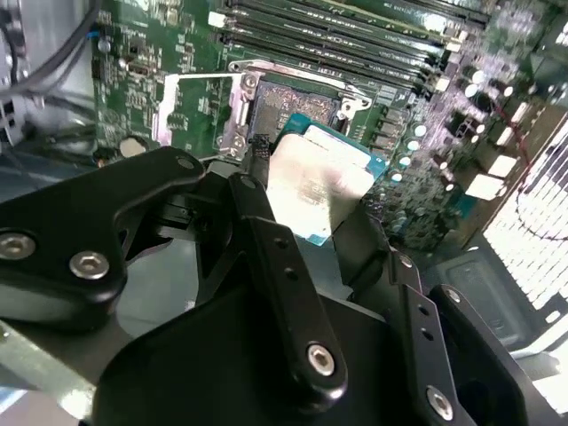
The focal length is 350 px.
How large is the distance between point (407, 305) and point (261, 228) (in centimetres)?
4.3

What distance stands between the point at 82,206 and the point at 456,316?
0.103 meters

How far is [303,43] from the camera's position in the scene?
22.8 centimetres

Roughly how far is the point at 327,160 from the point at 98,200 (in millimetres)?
88

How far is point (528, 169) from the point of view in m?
0.239

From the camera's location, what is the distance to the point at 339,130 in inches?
10.38

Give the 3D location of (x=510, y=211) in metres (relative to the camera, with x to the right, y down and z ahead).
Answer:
(0.164, 0.000, 0.250)

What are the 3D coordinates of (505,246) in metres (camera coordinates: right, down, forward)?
(0.158, 0.025, 0.248)

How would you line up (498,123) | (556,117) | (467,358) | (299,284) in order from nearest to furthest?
(299,284), (467,358), (556,117), (498,123)

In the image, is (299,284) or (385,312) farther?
(385,312)

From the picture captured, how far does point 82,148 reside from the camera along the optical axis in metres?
0.296

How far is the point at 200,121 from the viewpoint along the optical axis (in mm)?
263

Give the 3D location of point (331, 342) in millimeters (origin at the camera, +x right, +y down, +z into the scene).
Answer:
(9, 24, 65)

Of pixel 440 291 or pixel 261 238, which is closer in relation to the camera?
pixel 261 238

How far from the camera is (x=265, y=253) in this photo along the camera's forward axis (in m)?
0.080

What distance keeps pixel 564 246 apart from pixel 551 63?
0.118 metres

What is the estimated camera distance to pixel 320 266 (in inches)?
11.52

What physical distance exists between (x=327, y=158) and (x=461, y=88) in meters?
0.163

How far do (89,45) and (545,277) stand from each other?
13.25 inches

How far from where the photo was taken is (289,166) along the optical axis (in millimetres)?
142

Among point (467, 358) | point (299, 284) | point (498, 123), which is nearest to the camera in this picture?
point (299, 284)

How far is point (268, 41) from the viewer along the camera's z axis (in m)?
0.228
